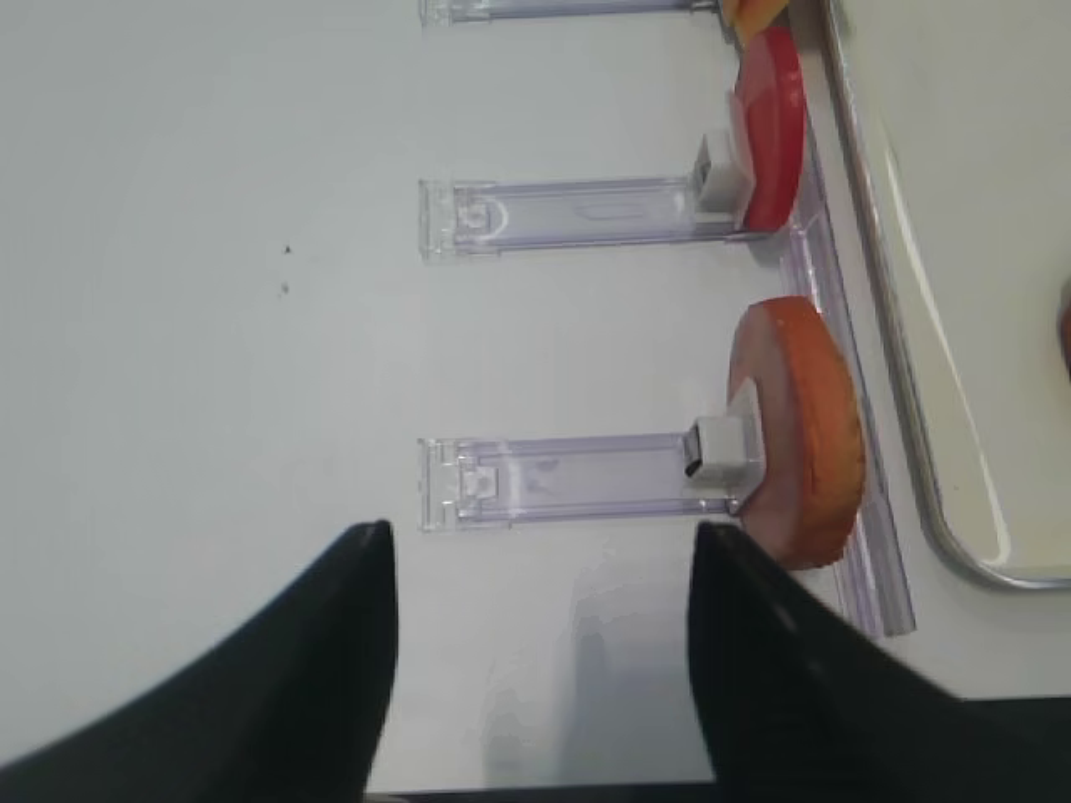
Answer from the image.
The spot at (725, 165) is 4.3 centimeters above the table.
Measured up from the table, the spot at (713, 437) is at 4.3 centimeters.
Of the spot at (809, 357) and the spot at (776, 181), the spot at (776, 181) is lower.
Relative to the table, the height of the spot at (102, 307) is 0.0 centimeters.
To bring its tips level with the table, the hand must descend 21.0 centimeters.
